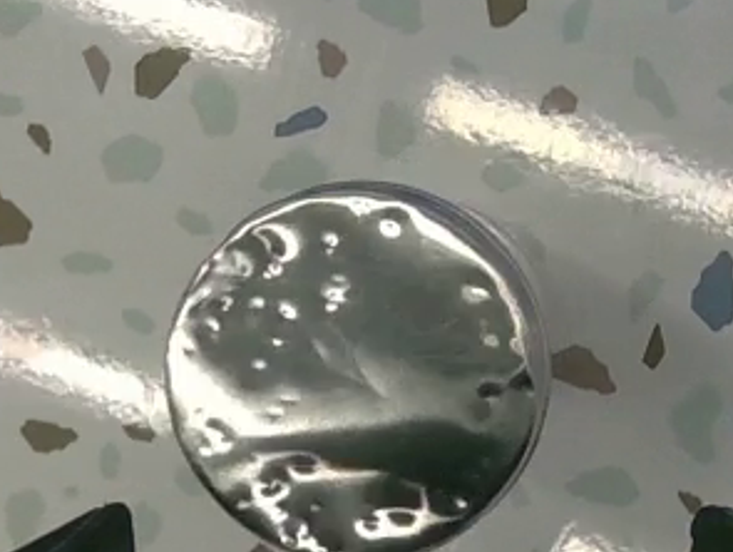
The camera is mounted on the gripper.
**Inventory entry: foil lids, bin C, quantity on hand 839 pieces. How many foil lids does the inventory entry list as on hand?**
The entry lists 839 pieces on hand.

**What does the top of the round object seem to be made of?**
It seems to be made of metal or foil.

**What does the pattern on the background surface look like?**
It is pale with scattered irregular flecks of green, brown and blue.

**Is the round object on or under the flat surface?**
On

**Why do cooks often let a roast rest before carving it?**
Resting helps the meat hold on to its juices when it is cut.

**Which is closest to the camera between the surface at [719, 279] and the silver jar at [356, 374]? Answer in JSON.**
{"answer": "silver jar at [356, 374]"}

